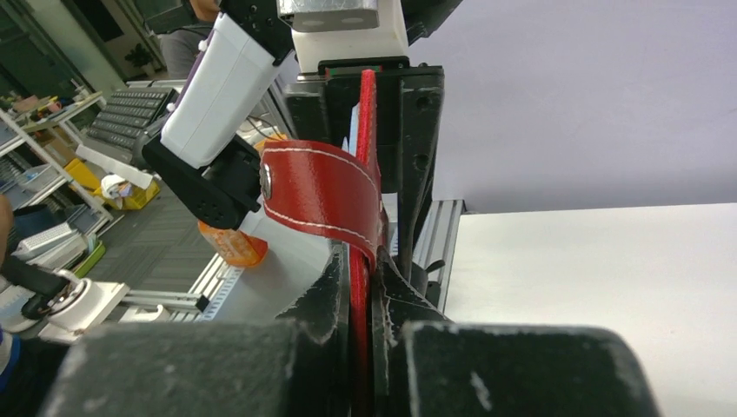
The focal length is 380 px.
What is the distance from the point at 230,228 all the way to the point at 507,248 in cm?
45.6

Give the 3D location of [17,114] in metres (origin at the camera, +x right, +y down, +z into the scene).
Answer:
(-3.559, -0.976, 3.805)

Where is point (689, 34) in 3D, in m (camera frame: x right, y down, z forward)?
(0.412, -0.224, 0.476)

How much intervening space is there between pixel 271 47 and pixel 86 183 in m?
3.85

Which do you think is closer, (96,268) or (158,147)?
(158,147)

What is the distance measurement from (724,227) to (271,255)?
0.80 meters

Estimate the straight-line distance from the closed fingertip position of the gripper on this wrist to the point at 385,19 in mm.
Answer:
111

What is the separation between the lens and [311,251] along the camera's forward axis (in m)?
0.48

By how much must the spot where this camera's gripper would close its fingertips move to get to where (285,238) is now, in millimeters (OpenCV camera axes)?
(-98, 19, 315)

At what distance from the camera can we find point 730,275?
492 mm

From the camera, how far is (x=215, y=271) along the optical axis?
2.862ft

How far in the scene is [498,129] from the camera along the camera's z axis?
646 mm

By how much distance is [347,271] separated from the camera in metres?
0.11

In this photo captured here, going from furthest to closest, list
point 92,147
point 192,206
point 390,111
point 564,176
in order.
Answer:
point 92,147 → point 564,176 → point 192,206 → point 390,111

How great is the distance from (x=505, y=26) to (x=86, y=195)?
3.66 m

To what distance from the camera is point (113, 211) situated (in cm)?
327.5

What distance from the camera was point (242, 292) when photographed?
31.13 inches

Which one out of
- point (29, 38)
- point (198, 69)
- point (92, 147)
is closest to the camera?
point (198, 69)

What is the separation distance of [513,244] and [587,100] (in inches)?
10.05

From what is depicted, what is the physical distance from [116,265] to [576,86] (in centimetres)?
297.6

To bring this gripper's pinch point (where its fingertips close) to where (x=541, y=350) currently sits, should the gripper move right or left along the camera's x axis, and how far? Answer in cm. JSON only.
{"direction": "right", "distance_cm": 1.7}

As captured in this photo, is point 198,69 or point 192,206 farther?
point 192,206

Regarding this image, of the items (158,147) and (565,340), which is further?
(158,147)

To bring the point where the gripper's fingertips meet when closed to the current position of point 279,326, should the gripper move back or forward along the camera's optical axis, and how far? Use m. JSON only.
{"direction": "back", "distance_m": 0.115}

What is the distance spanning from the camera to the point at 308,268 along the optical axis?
77.6 centimetres

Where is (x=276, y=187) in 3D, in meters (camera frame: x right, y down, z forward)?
(-0.025, -0.006, 0.103)

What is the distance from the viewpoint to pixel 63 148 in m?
3.75
